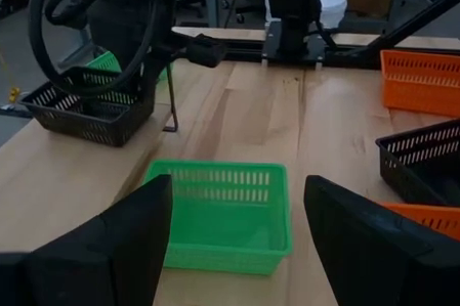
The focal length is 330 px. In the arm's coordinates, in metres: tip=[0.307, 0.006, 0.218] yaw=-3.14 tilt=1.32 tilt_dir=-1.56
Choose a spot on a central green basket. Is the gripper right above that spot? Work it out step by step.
Central green basket: pixel (222, 216)
Spot straight below the gripper: below the image
Gap right in the image ≈ -0.010 m
Gap up in the image ≈ 0.184 m
Image right, in the arm's axes = (cos(yaw), sin(yaw)) = (cos(-3.14), sin(-3.14)) = (-1.000, -0.002)
Image up, in the arm's axes = (-sin(yaw), cos(yaw)) = (0.002, -1.000)
Move = gap right × image right + gap up × image up = -0.010 × (-1.000, -0.002) + 0.184 × (0.002, -1.000) = (0.010, -0.184) m
New position = tip + move = (0.307, 0.006) + (0.010, -0.184) = (0.317, -0.178) m
Distance to move = √(0.010² + (-0.184)²) = 0.184 m
Lined up (within 0.02 m)? 0.184 ≥ 0.02, so no
